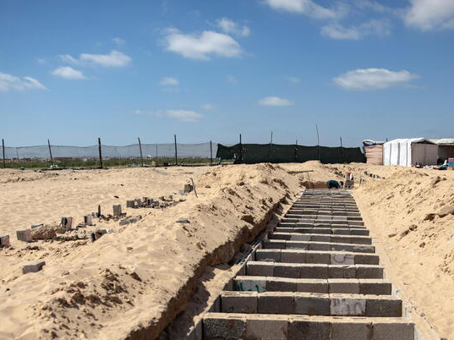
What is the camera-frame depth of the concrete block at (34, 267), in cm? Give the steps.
Opposite edges: (21, 270), (45, 264)
True size parallel to the image plane ≈ 28.3 cm
Size in pixels = √((45 − 21)² + (270 − 264)²) = 25 px
Focal length ≈ 450 px
Depth = focal length × true size / size in pixels = 450 × 28.3 / 25 = 509.4 cm
